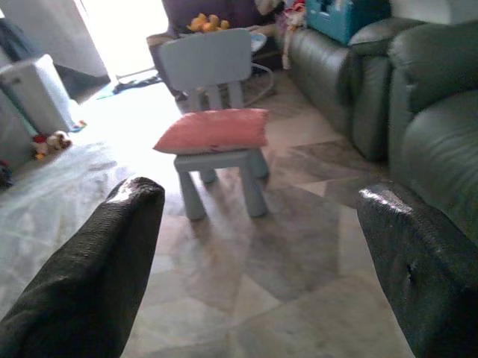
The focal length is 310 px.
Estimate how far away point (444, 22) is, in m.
0.848
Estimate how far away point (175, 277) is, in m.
1.060
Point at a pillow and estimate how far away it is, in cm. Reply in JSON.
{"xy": [226, 130], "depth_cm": 108.3}
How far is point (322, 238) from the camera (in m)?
1.058
